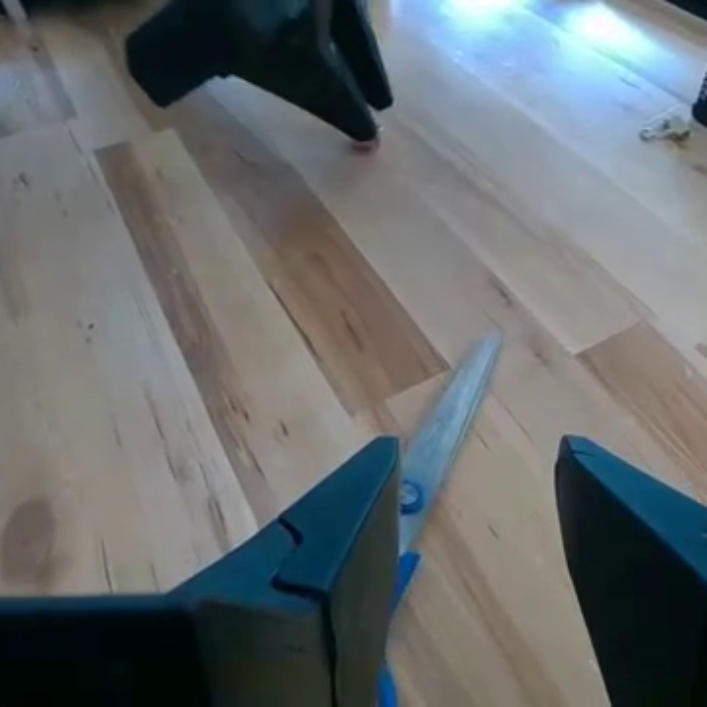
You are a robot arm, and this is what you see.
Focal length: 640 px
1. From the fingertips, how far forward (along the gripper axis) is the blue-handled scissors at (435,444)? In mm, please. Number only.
101
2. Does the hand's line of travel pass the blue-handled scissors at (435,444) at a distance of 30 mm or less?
No.
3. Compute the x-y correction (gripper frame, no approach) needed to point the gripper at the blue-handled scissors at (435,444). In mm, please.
8 to the left, 51 down
